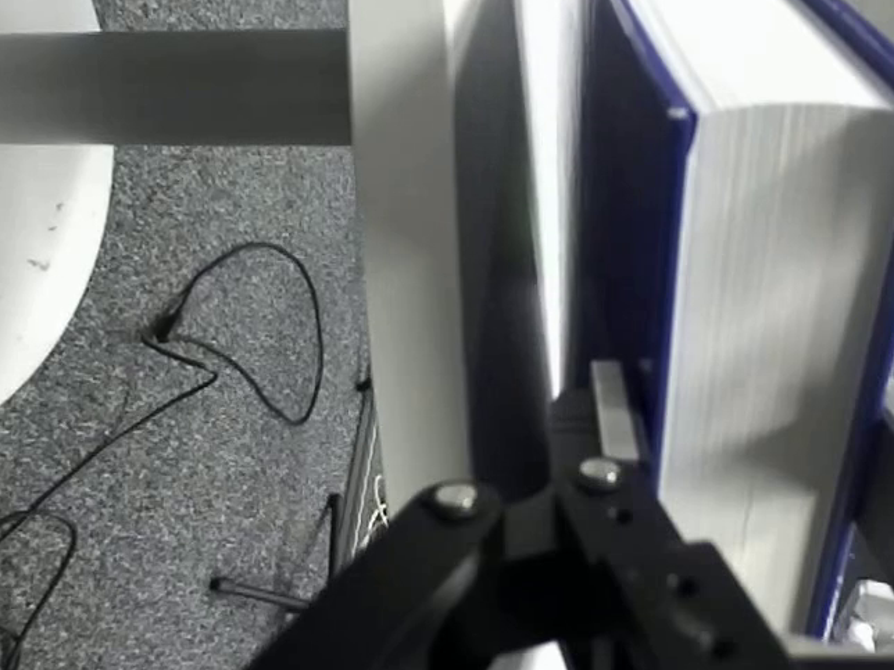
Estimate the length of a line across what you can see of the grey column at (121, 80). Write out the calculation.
Physical span ~ 8.5 cm
Edges: (121, 32), (121, 144)
Apparent span = 144 - 32 = 112 px
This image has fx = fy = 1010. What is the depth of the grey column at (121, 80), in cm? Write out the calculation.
Distance = focal length * physical span / apparent span = 1010 * 8.5 / 112 = 76.7 cm
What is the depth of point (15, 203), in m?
0.949
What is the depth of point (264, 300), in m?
1.542
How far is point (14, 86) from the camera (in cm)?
77.8
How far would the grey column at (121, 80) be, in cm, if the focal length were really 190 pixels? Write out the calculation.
Distance = focal length * physical span / apparent span = 190 * 8.5 / 112 = 14.4 cm
